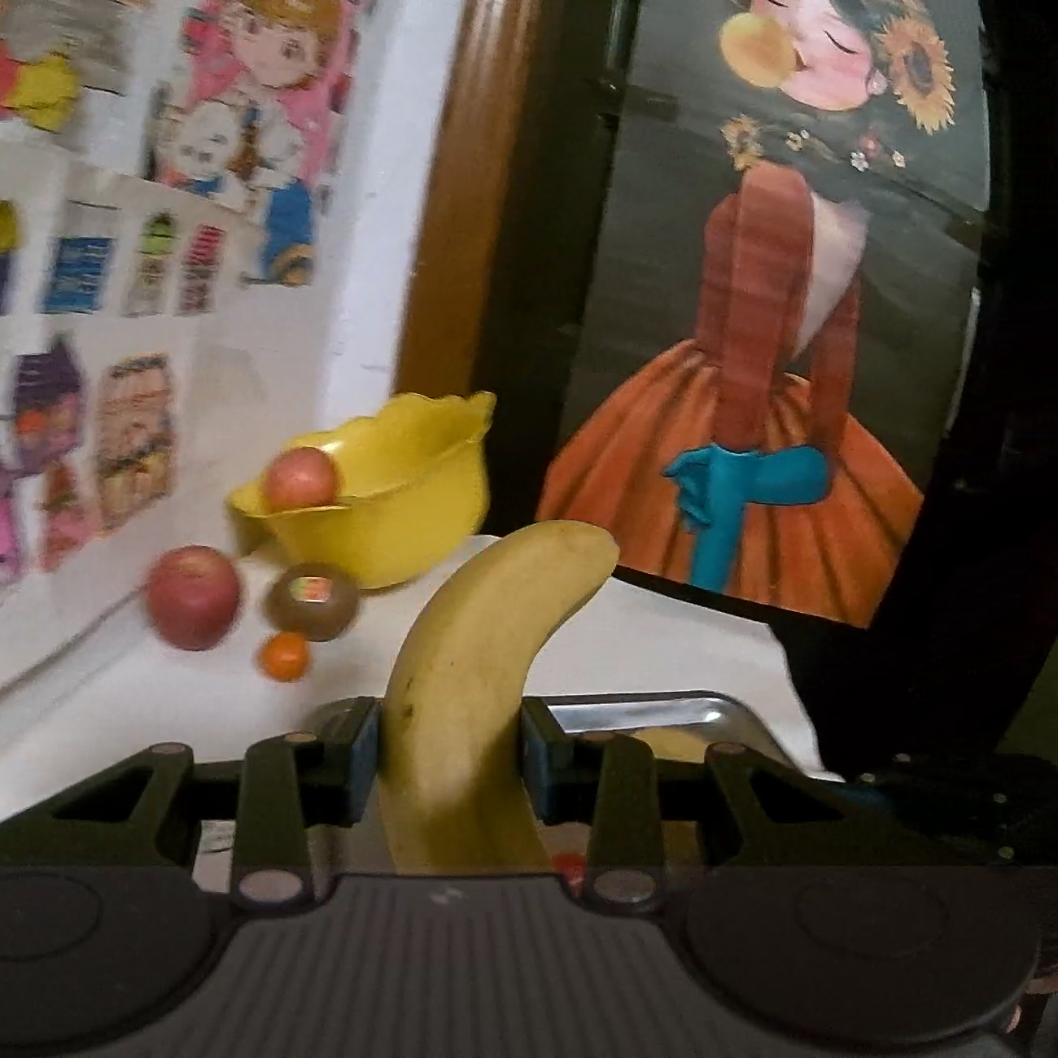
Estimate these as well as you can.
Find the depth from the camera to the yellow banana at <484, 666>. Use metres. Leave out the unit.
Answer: 0.146
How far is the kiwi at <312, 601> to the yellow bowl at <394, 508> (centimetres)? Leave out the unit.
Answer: 8.2
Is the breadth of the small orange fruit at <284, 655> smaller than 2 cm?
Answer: Nope
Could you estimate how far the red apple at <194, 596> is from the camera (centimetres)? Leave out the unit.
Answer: 35.4
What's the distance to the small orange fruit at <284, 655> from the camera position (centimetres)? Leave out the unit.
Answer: 36.3
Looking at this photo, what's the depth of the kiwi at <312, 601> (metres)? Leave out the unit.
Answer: 0.392
